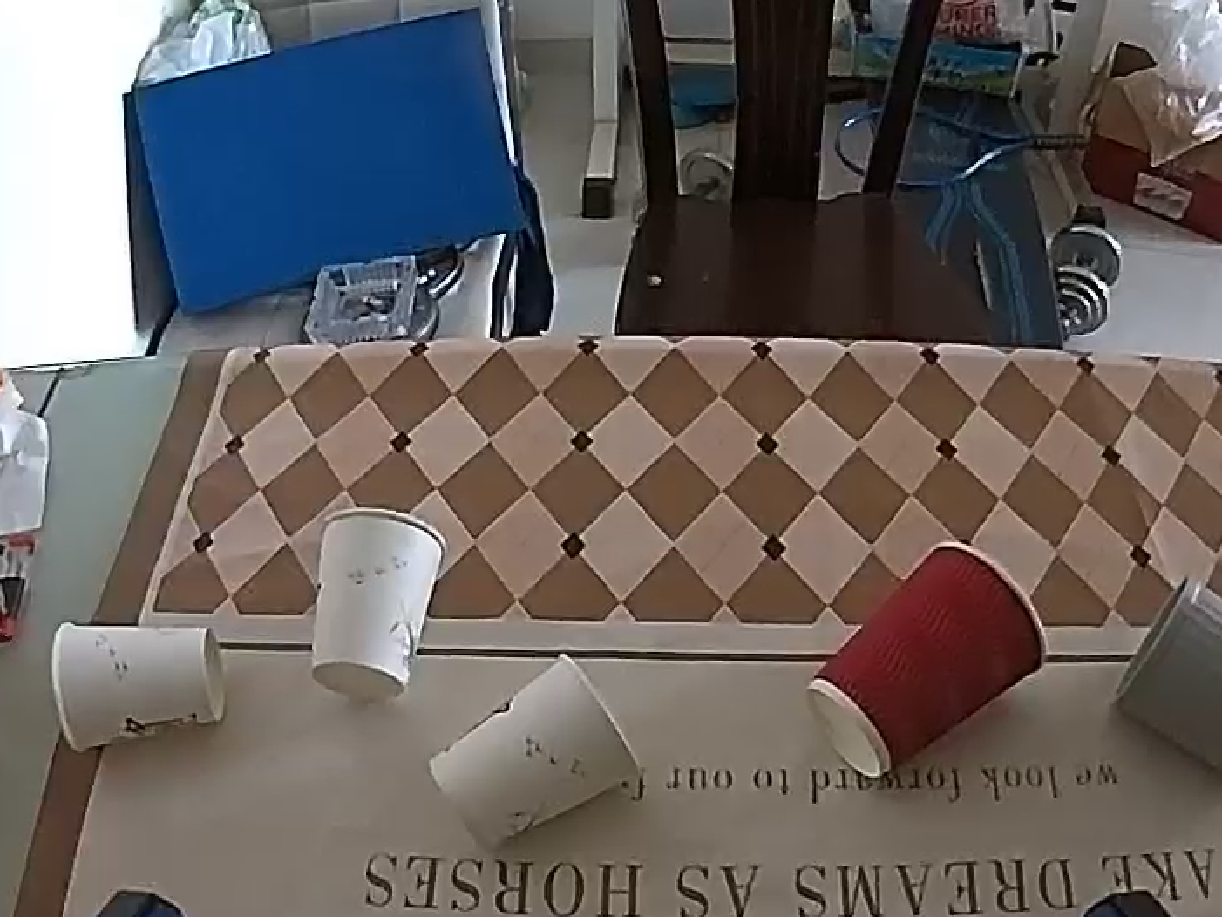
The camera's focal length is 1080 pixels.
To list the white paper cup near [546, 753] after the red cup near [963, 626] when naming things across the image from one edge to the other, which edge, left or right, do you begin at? right
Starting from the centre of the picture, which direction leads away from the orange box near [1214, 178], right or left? left
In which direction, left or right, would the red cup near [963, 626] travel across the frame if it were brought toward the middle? left
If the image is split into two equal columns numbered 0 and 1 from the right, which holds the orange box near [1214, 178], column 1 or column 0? column 0
